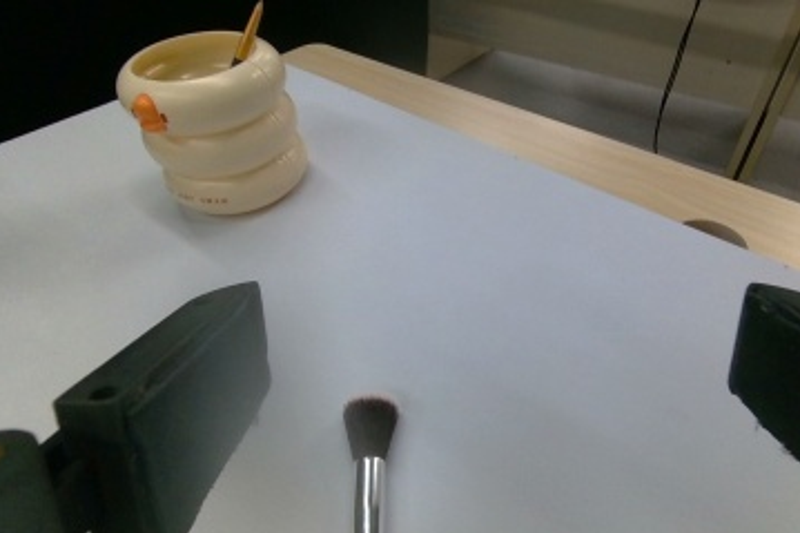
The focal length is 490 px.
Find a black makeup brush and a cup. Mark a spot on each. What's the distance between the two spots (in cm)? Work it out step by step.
Black makeup brush: pixel (371, 413), depth ≈ 21.8 cm
Cup: pixel (212, 110), depth ≈ 28.8 cm
Offset across the image ≈ 19.2 cm
Depth offset = 28.8 - 21.8 = 7.0 cm
Straight-line distance = √(offset across the image² + depth offset²) = √(19.2² + 7.0²) = 20.4 cm
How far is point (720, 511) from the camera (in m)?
0.199
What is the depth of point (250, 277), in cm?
30.4
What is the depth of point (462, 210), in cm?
34.2
